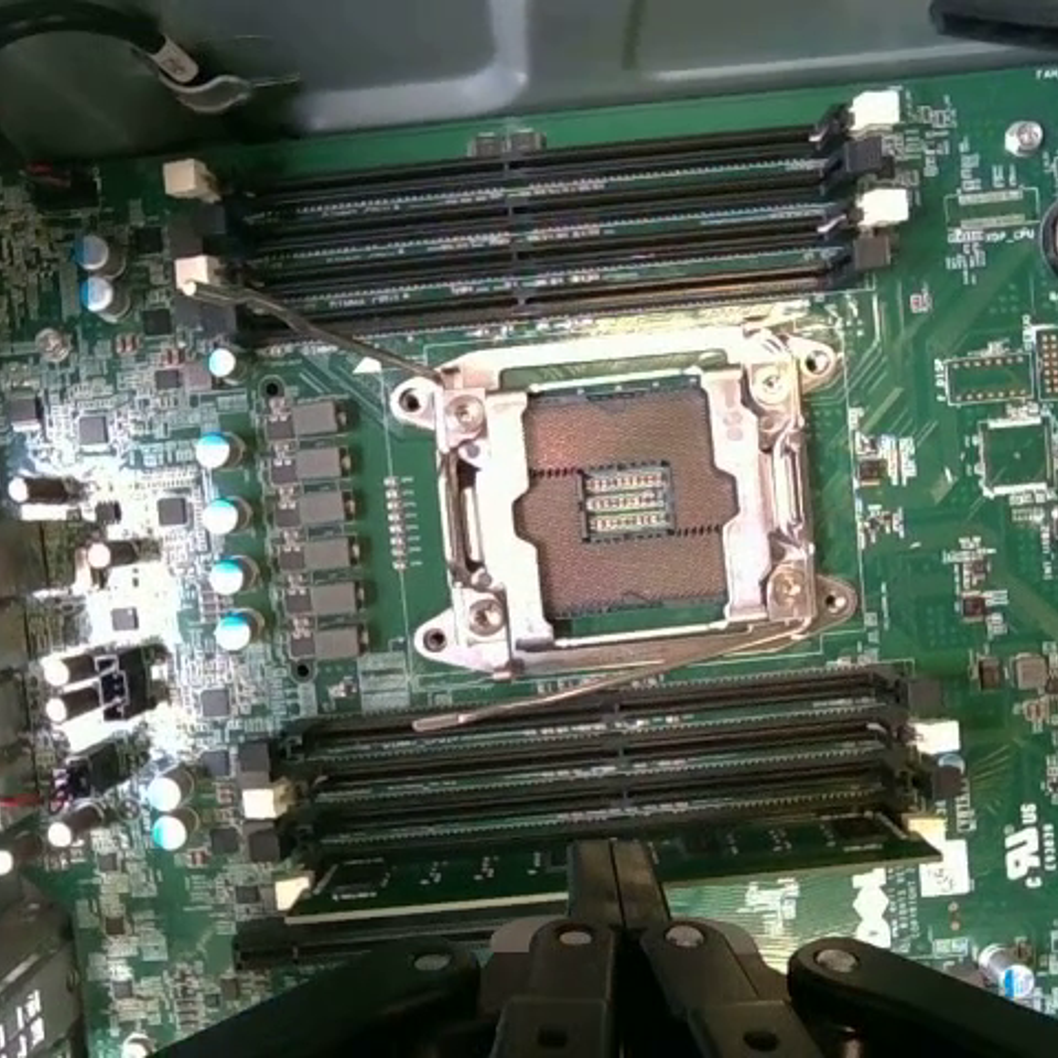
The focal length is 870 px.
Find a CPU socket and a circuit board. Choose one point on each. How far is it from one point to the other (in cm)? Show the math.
CPU socket: at (622, 472), depth ≈ 20.4 cm
Circuit board: at (1010, 397), depth ≈ 20.3 cm
Gap in the image plane ≈ 9.3 cm
Depth gap = 20.4 - 20.3 = 0.1 cm
Distance = √(gap in the image plane² + depth gap²) = √(9.3² + 0.1²) = 9.3 cm
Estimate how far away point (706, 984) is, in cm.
9.5
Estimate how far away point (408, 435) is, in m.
0.206
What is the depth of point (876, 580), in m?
0.206
